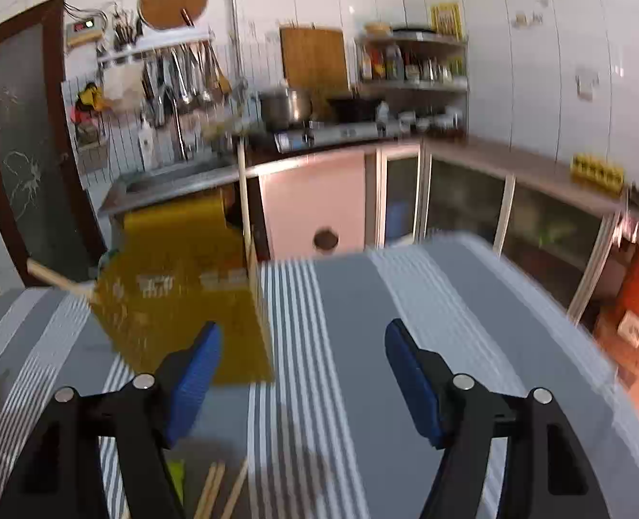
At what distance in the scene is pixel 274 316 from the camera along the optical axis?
1.185 feet

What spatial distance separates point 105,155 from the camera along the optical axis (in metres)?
1.127

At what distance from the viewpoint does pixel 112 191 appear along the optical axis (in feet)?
3.222

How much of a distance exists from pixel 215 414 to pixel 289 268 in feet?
0.823

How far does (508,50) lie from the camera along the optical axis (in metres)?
1.147

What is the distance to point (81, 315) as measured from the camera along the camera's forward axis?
0.346 m

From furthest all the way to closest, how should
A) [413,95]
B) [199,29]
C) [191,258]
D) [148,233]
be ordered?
[413,95]
[199,29]
[191,258]
[148,233]

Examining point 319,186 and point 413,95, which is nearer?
point 319,186

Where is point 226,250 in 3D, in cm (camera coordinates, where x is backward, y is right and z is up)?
(-27.3, -8.9, 0.8)

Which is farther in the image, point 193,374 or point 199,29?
point 199,29

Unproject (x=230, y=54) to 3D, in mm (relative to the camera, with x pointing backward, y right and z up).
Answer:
(-1218, -451, 1069)

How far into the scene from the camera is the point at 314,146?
1.187 meters

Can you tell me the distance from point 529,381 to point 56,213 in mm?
1875

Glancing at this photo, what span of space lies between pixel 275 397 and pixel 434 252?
331 millimetres

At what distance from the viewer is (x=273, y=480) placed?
18.8 centimetres

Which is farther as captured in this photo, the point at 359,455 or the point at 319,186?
the point at 319,186

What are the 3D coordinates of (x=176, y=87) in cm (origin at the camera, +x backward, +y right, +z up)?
(-110.8, -67.5, 81.6)

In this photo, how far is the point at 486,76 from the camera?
137.4cm

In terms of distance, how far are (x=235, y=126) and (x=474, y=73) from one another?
1.542 m

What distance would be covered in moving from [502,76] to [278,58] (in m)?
1.359

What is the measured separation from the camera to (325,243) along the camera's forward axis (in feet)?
4.763

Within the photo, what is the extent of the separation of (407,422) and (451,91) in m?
2.062

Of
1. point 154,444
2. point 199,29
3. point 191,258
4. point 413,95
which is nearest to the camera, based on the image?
point 154,444
